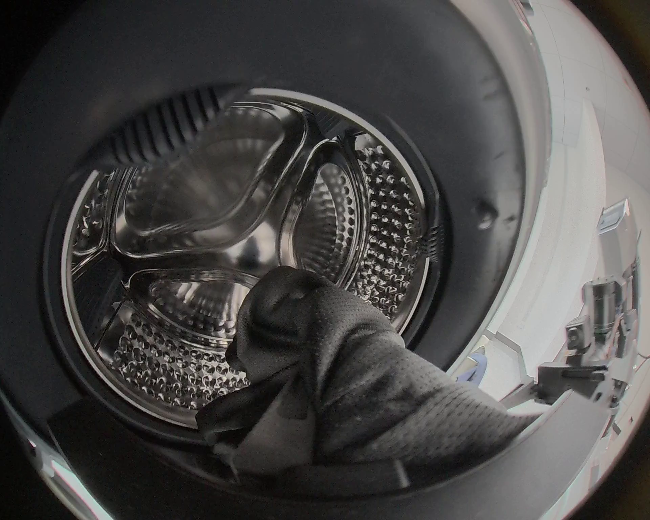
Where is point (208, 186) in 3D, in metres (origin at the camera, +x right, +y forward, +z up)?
(-0.176, 0.222, 0.109)

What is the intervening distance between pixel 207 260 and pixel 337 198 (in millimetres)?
269

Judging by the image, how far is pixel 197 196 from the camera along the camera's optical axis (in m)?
0.220

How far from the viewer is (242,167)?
0.769 ft

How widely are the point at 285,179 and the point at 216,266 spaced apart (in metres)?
0.182

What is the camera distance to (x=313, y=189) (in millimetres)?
318

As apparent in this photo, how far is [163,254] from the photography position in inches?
8.63

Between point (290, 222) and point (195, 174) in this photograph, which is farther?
point (290, 222)

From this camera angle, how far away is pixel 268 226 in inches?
10.99

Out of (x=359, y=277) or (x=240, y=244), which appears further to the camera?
(x=359, y=277)

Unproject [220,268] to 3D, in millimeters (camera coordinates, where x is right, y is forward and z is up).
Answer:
(-174, 267, -17)

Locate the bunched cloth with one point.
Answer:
[326, 365]

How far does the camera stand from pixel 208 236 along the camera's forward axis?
0.242 metres

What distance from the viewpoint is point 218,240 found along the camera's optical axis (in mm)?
249

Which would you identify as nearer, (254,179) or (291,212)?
(254,179)

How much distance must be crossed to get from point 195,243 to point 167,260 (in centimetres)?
6.0

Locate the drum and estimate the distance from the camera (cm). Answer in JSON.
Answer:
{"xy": [224, 224], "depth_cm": 24.5}

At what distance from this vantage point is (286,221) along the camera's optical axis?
29.8 centimetres

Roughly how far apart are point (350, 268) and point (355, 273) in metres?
0.020
